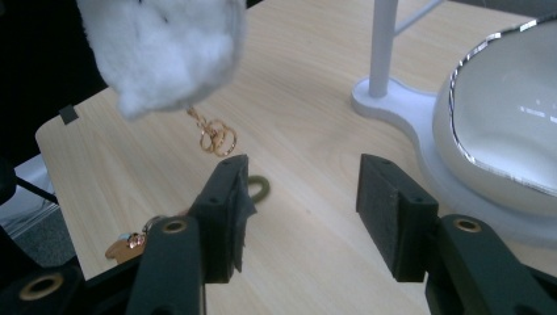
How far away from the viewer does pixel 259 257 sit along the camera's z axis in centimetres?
23.9

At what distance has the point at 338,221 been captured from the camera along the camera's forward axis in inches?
9.73

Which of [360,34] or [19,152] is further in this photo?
[19,152]

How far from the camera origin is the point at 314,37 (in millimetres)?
440

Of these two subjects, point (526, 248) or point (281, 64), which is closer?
point (526, 248)

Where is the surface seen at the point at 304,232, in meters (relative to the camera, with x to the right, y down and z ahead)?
(0.022, 0.065, 0.246)

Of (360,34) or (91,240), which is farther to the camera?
(360,34)

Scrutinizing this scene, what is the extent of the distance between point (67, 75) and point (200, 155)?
3.091ft

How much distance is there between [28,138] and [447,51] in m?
1.33

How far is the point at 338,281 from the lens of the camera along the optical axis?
217mm

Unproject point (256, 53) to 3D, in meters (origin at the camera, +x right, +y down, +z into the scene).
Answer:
(-0.033, -0.161, 0.440)

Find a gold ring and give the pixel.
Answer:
(217, 139)

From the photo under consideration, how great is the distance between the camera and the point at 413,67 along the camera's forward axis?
1.171 feet

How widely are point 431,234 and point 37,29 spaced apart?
1156 millimetres

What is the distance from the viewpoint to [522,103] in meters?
0.22

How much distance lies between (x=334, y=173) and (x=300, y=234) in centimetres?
7.0

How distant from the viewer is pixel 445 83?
0.21 meters

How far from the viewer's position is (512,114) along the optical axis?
227mm

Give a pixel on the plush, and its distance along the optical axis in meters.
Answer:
(163,45), 0.186 meters
